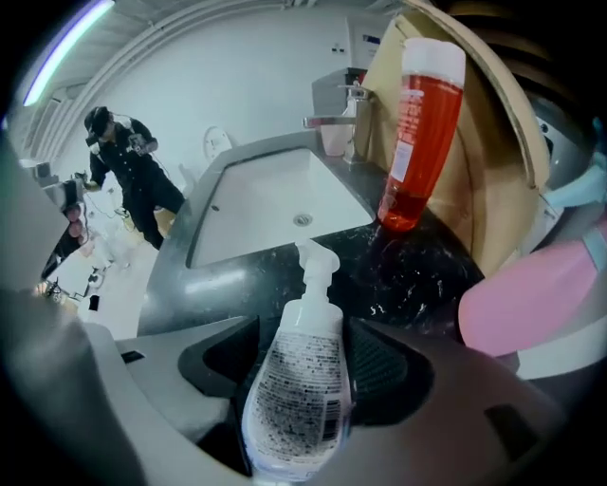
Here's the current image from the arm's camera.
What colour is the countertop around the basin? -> Black with pale flecks
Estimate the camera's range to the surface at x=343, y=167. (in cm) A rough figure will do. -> 32 cm
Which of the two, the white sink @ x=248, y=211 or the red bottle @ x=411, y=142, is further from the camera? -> the white sink
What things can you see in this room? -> There is a sink with a faucet, a pump bottle, a tall bottle with a white cap, a dark countertop, a person in dark clothes and a ceiling light.
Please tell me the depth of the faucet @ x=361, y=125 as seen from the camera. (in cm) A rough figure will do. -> 25 cm
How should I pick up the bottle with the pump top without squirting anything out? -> Grip it around the body and avoid pressing down on the pump head.
